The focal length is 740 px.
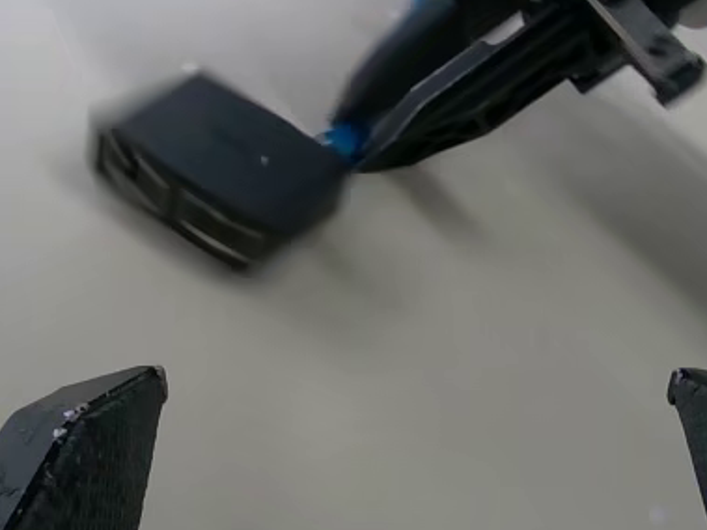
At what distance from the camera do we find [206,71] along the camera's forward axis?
0.710ft

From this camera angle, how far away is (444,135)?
22.0 centimetres

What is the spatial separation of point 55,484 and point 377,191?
16.2cm

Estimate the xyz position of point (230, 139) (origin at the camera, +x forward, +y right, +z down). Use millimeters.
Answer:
(200, -33, -33)

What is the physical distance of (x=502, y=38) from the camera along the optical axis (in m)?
0.211

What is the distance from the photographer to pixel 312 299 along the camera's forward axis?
0.189m

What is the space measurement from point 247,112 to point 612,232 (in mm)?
116

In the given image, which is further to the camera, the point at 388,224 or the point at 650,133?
the point at 650,133

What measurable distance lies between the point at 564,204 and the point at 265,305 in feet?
0.341

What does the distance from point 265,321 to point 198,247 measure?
2.9 centimetres

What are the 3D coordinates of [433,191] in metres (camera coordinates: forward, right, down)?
(0.222, 0.024, -0.021)

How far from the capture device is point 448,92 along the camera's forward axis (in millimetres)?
212

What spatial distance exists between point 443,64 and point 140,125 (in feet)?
0.292

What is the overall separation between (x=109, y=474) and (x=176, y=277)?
109mm

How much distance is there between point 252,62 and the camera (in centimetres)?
24.2

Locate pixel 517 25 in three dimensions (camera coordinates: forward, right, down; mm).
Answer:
(234, 50, -73)

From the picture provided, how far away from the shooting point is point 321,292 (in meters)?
0.191

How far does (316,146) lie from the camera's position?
0.207 metres

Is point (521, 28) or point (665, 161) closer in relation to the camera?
point (521, 28)

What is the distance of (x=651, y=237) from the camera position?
0.234 meters
